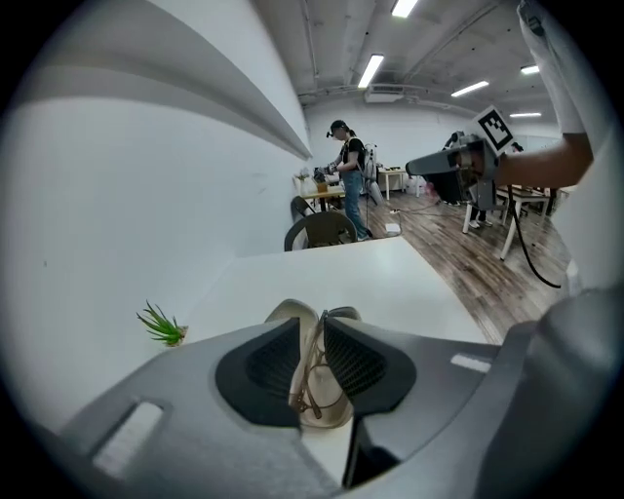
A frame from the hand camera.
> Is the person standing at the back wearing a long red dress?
No, a black top and blue jeans.
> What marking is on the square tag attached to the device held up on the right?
It has a black and white blocky pattern, like a printed marker code.
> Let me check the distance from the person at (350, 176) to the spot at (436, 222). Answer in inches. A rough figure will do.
68 in
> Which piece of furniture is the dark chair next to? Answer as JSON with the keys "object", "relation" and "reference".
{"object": "dark chair", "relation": "next to", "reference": "white table"}
